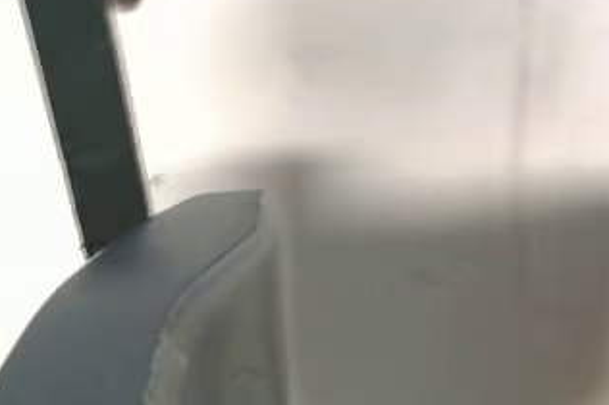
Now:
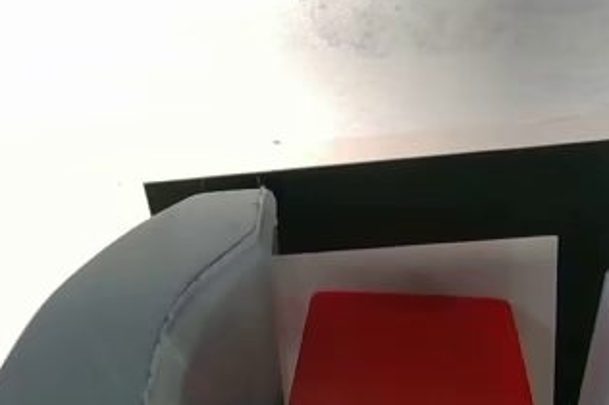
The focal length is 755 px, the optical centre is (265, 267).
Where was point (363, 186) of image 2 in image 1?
out of view
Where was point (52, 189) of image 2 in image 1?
out of view
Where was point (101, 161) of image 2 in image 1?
out of view
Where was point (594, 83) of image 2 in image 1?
out of view
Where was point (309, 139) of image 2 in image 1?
out of view
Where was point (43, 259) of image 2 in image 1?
out of view
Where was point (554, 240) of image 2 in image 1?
out of view
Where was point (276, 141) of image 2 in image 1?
out of view
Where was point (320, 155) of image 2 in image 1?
out of view
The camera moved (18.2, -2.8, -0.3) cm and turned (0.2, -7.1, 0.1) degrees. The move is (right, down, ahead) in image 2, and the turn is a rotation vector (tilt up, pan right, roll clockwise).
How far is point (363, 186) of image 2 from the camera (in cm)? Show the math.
In image 1: out of view, so can't triangulate
Estimated depth ~ 14.4 cm
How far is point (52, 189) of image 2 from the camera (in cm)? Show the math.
In image 1: out of view, so can't triangulate
Estimated depth ~ 15.5 cm
